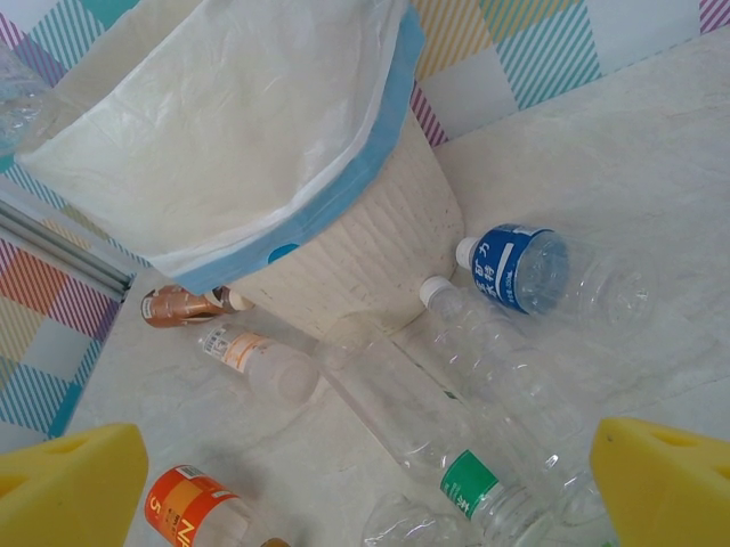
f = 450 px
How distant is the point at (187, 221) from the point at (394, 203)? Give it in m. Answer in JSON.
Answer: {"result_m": 0.146}
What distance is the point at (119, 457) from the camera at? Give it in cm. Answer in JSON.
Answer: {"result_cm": 8.5}
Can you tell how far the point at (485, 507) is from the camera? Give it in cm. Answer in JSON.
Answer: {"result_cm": 26.4}
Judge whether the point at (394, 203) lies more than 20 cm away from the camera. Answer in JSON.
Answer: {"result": true}
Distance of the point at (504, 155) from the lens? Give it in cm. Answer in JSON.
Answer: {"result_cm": 47.5}
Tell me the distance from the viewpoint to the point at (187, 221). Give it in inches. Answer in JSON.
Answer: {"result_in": 10.4}
